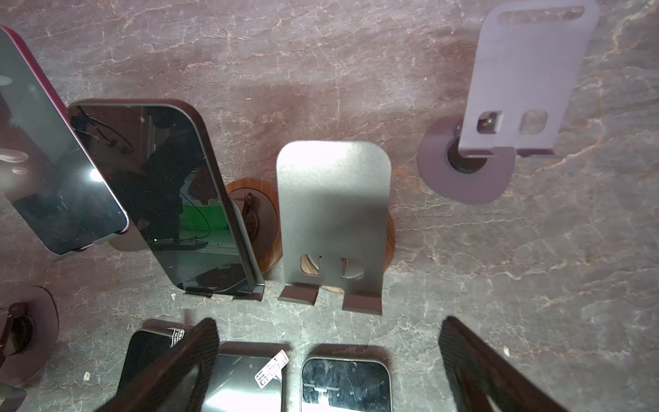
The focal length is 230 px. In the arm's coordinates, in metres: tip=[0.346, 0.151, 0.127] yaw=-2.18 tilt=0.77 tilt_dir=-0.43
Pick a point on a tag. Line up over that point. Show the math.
Tag: pixel (271, 367)
Where the gripper would land: (338, 311)
Error right in the image ≈ -0.062 m
Error up in the image ≈ -0.047 m
Image right, in the arm's axes = (cos(yaw), sin(yaw)) = (cos(-2.18), sin(-2.18)) = (-0.572, -0.820)
Image up, in the arm's axes = (-sin(yaw), cos(yaw)) = (0.820, -0.572)
Move = error right * image right + error up * image up = -0.062 * (-0.572, -0.820) + (-0.047) * (0.820, -0.572) = (-0.003, 0.078) m
New position = tip + move = (0.346, 0.151) + (-0.003, 0.078) = (0.343, 0.229) m
Length of the move = sqrt((-0.003)^2 + 0.078^2) = 0.078 m
Lined up before moving (within 0.02 m)? 0.078 >= 0.02, so no
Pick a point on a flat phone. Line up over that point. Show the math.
Flat phone: pixel (245, 390)
Where the gripper would land: (338, 311)
Error right in the image ≈ -0.084 m
Error up in the image ≈ -0.063 m
Image right, in the arm's axes = (cos(yaw), sin(yaw)) = (cos(-2.18), sin(-2.18)) = (-0.572, -0.820)
Image up, in the arm's axes = (-sin(yaw), cos(yaw)) = (0.820, -0.572)
Move = error right * image right + error up * image up = -0.084 * (-0.572, -0.820) + (-0.063) * (0.820, -0.572) = (-0.004, 0.105) m
New position = tip + move = (0.346, 0.151) + (-0.004, 0.105) = (0.342, 0.256) m
Length of the move = sqrt((-0.004)^2 + 0.105^2) = 0.105 m
Lined up before moving (within 0.02 m)? 0.105 >= 0.02, so no
